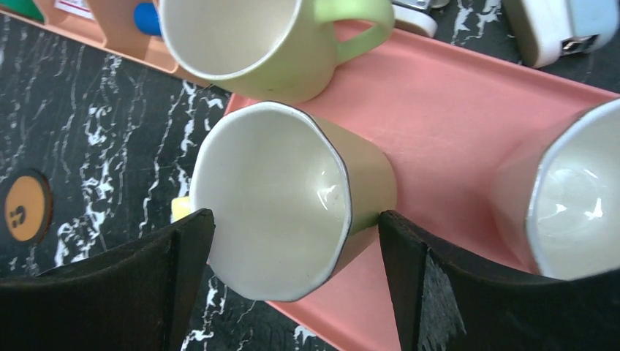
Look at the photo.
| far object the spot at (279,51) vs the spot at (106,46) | the spot at (106,46) |
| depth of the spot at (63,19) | 298 millimetres |
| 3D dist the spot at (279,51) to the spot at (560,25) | 155 millimetres |
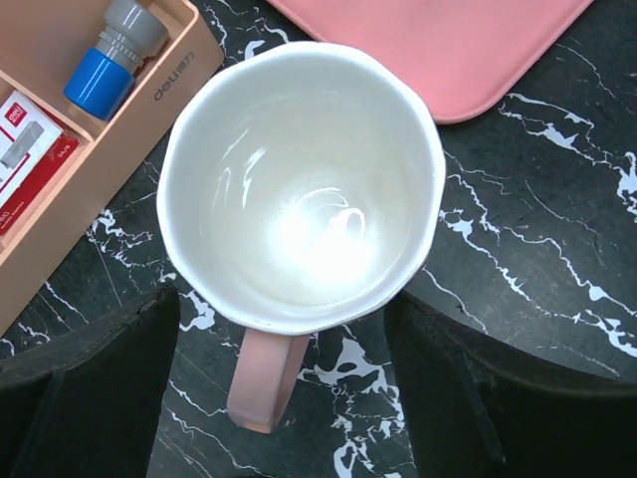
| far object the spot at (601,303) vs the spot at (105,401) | the spot at (601,303) |
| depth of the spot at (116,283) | 240 millimetres |
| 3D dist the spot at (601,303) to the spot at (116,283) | 254 millimetres |
